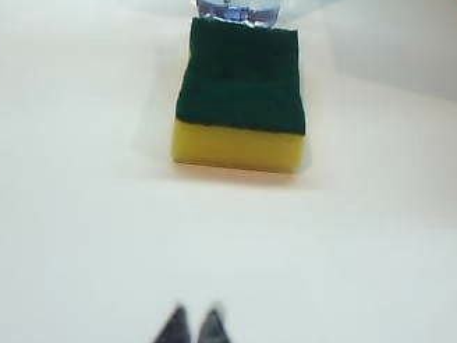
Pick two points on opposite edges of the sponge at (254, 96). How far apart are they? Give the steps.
Real size ~ 6.7 cm
Edges: (181, 89), (301, 102)
Size in the image = sqrt((301 - 181)**2 + (102 - 89)**2) = 121 px
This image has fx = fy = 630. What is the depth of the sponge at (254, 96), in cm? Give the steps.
Depth = focal length * real size / size in the image = 630 * 6.7 / 121 = 34.9 cm
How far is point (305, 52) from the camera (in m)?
0.446
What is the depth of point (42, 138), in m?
0.343
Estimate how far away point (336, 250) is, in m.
0.307
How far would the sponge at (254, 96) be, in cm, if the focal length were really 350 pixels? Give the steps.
Depth = focal length * real size / size in the image = 350 * 6.7 / 121 = 19.4 cm
